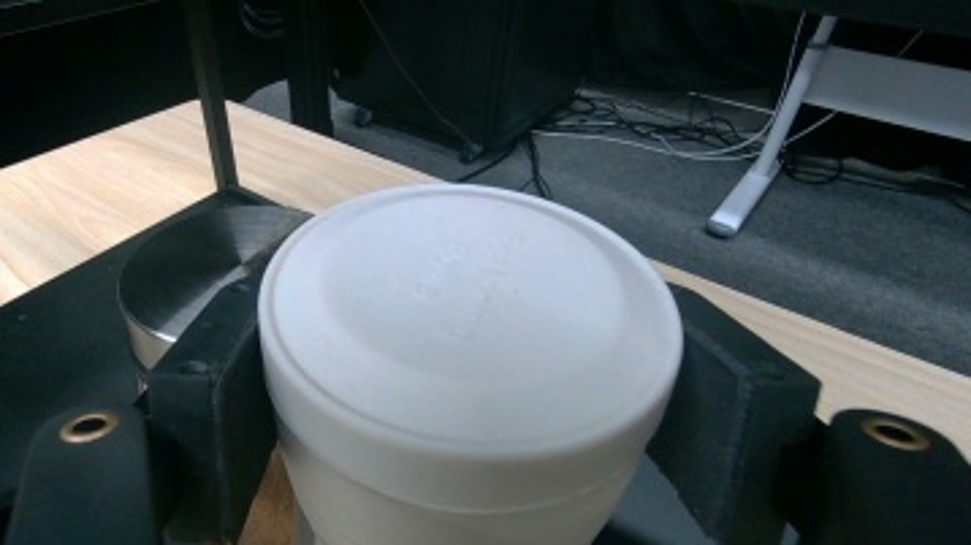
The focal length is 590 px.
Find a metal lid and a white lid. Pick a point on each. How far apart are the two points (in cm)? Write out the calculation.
Metal lid: at (183, 275), depth: about 14.6 cm
White lid: at (473, 315), depth: about 7.7 cm
Difference in the image plane: about 6.3 cm
Depth difference = 14.6 - 7.7 = 6.9 cm
Distance = sqrt(difference in the image plane^2 + depth difference^2) = sqrt(6.3^2 + 6.9^2) = 9.3 cm
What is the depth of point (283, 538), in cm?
18.1
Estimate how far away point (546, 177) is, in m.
1.947
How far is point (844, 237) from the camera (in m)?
1.743
